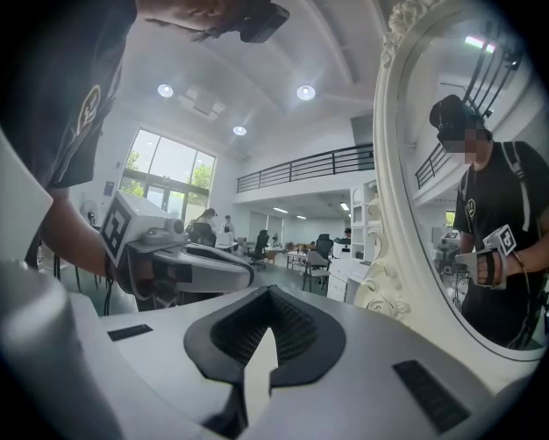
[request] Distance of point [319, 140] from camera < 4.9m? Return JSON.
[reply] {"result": true}
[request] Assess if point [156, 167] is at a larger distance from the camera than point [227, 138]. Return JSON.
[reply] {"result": false}
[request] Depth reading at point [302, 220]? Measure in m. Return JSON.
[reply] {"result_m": 5.46}
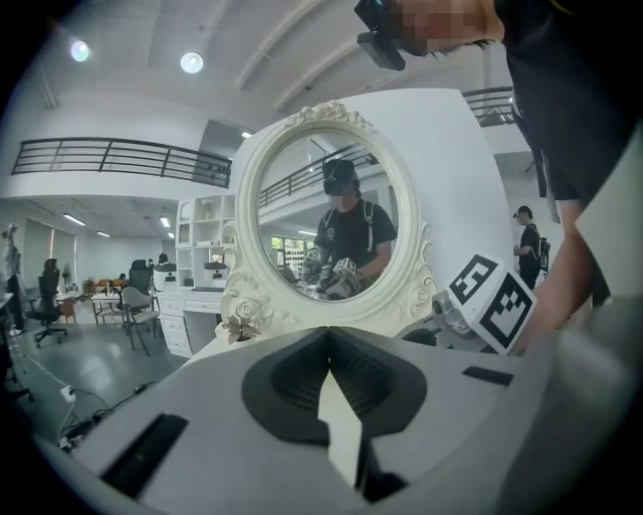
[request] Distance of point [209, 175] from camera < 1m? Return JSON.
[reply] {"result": false}
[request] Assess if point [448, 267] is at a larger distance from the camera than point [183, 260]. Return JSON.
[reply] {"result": false}
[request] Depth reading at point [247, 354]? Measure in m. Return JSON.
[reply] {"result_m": 0.06}
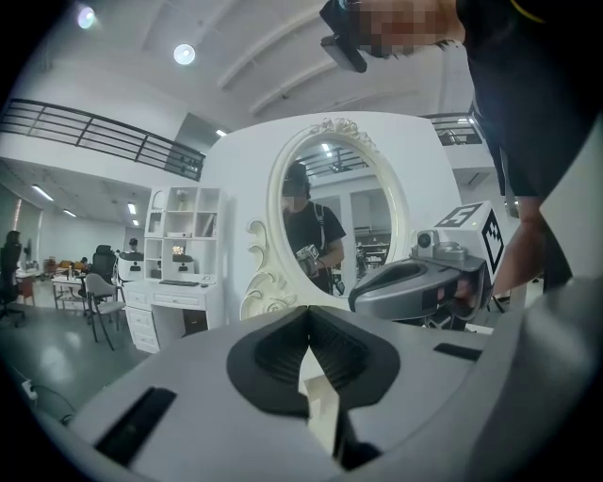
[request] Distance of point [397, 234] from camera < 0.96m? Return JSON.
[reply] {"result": true}
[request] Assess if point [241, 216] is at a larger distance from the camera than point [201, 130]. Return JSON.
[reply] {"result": false}
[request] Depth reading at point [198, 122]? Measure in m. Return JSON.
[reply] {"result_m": 2.81}
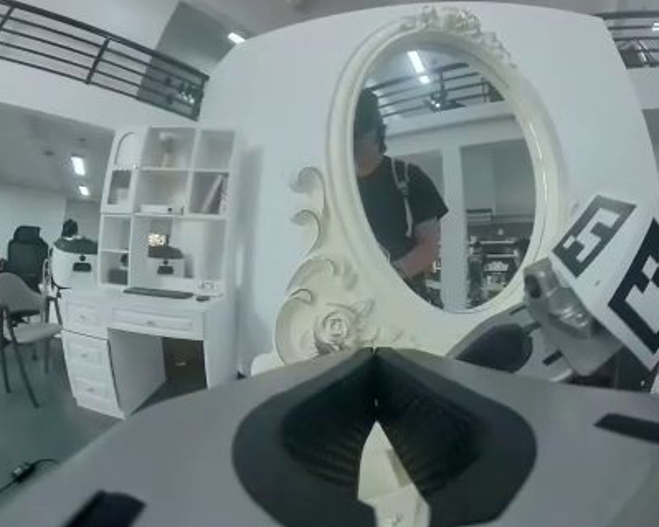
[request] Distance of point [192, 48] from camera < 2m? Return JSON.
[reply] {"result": false}
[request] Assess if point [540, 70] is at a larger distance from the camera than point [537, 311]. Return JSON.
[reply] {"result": true}
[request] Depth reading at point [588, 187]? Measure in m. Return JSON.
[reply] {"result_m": 0.54}
